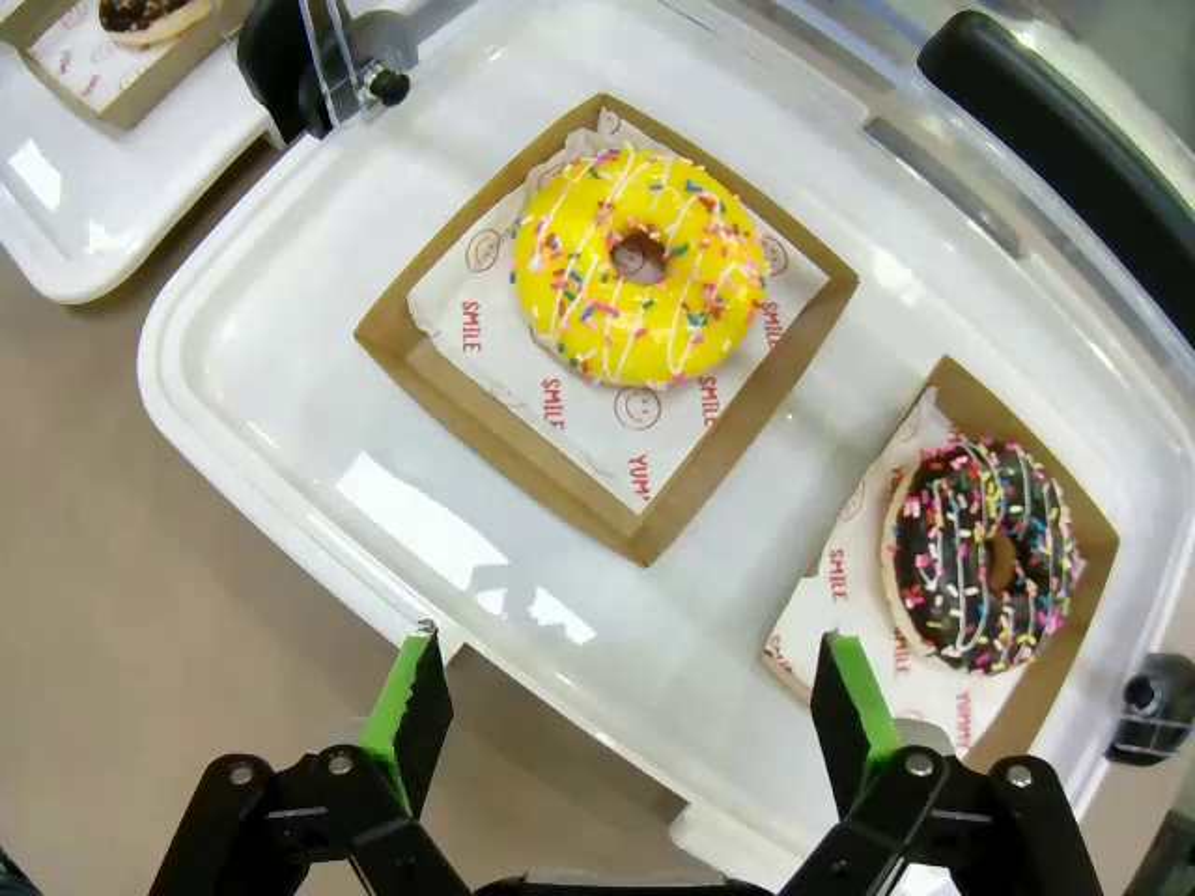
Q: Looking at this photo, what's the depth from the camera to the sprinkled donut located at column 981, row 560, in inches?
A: ~8.8in
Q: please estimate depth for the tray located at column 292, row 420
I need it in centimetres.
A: ~24.1cm
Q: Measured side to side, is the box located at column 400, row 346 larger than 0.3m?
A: No
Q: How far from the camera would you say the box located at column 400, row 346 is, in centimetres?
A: ~24.2cm
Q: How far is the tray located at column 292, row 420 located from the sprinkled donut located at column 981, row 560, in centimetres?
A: ~26.5cm
